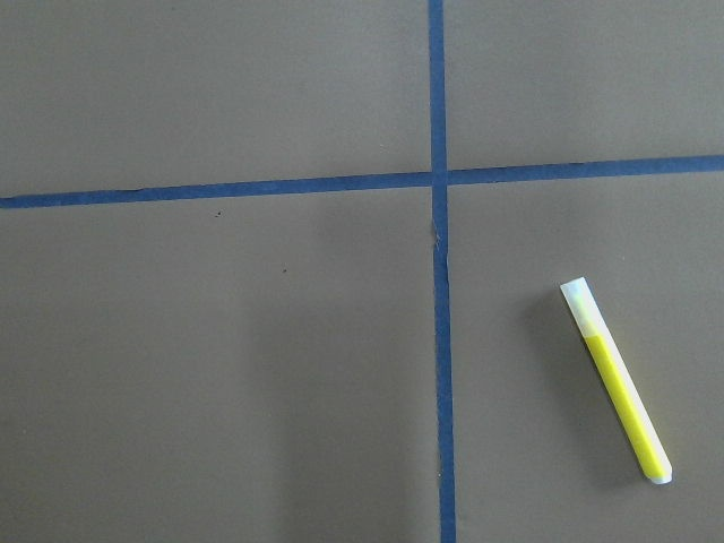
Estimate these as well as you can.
Q: distance between pixel (329, 94) and the yellow pen at (617, 382)? Answer: Straight line: 26.8 centimetres.
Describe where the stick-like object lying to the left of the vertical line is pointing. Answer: The stick-like object is actually to the right of the vertical line, slanting from upper left to lower right.
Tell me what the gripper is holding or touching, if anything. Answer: No gripper is visible in the photo, and nothing is seen being held.
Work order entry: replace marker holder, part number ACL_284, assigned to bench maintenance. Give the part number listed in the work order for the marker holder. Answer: The part number listed is ACL_284.
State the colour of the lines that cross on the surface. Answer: The crossing lines are blue.
the depth at the yellow pen at (617, 382)? Answer: It's 32.1 centimetres away.
